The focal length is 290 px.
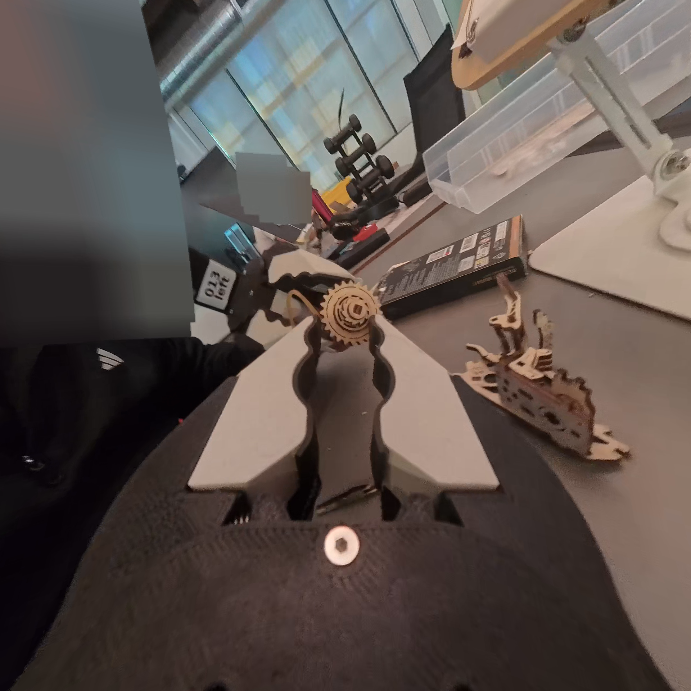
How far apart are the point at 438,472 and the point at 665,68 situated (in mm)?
578

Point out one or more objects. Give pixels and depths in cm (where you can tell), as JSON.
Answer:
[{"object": "tabletop", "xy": [486, 336]}, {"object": "wooden gear", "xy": [351, 311], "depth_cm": 14.6}]

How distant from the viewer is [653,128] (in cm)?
20.9

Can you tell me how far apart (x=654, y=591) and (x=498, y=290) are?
0.23 metres

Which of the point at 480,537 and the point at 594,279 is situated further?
the point at 594,279

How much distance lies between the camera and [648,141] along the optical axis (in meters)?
0.21

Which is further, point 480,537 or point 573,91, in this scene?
point 573,91

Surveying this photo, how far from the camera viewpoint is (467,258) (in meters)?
0.31

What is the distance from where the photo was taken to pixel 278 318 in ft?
0.70

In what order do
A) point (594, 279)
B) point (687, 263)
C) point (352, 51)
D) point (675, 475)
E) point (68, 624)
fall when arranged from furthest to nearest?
point (352, 51) > point (594, 279) > point (687, 263) > point (675, 475) > point (68, 624)

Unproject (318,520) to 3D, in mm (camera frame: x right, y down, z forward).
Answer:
(-20, 130, 215)

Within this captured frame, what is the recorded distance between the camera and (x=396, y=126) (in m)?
4.42

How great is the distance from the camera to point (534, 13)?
0.16 m

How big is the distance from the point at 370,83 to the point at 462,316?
17.560 feet

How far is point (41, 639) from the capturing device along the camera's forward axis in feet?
0.55

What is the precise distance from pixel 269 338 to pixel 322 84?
5349 millimetres

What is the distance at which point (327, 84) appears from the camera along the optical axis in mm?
4094

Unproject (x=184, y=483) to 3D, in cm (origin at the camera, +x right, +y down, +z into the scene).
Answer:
(-3.5, 3.0, 6.2)
